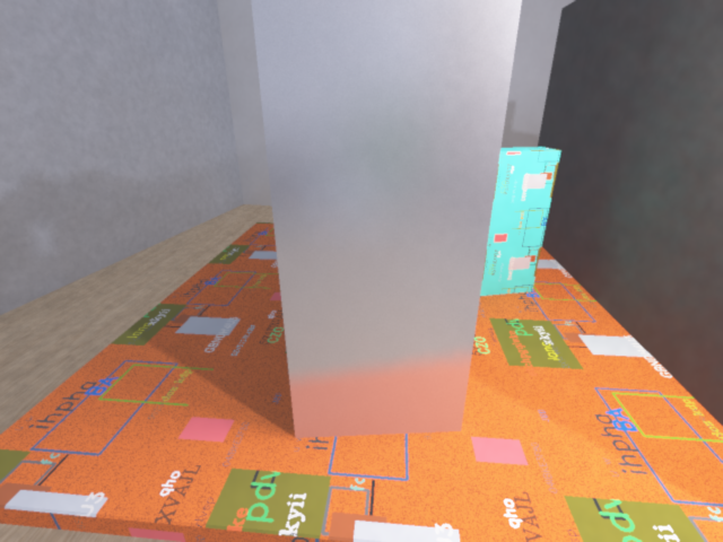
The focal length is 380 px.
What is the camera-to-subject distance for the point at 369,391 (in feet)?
1.410

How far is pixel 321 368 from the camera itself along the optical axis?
0.414 m

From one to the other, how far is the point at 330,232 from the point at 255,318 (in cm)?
41.4

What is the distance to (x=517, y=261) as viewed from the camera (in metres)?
0.768

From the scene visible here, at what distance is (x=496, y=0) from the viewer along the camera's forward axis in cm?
28.3

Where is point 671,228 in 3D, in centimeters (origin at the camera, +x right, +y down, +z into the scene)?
(46.7, -6.4, 56.5)

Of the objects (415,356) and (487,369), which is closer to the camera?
(415,356)

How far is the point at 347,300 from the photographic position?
0.381m

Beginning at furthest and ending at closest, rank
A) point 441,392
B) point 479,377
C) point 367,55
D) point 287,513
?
1. point 479,377
2. point 441,392
3. point 287,513
4. point 367,55

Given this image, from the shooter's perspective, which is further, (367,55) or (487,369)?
(487,369)

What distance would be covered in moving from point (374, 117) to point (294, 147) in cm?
7.2

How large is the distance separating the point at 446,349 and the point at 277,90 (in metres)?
0.302

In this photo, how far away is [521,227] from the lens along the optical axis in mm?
738

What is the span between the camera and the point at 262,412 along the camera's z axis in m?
0.491

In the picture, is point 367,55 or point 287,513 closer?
point 367,55

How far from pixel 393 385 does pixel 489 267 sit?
425mm

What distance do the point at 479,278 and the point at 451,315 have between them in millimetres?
49

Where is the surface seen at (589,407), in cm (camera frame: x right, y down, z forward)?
(30.2, 18.1, 49.9)

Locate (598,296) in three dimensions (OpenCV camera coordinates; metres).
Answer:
(0.480, 0.052, 0.761)

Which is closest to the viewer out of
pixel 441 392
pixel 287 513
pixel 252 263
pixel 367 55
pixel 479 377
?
pixel 367 55

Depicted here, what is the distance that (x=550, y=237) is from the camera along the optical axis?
100.2 centimetres

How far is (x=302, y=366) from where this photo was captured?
41.1 centimetres

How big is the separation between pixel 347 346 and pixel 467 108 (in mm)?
256
